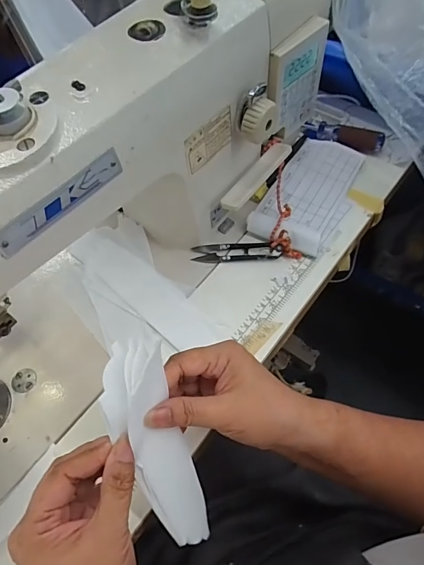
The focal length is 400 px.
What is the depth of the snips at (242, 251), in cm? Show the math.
Edges: (192, 258), (282, 253)
True span ≈ 10.4 cm
Span in pixels = √((282 − 192)² + (258 − 253)²) = 90 px
Distance = focal length × true span ÷ span in pixels = 400 × 10.4 ÷ 90 = 46.2 cm
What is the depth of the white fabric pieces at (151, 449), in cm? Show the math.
Edges: (118, 343), (178, 545)
True span ≈ 15.3 cm
Span in pixels = √((178 − 118)² + (545 − 343)²) = 211 px
Distance = focal length × true span ÷ span in pixels = 400 × 15.3 ÷ 211 = 29.0 cm
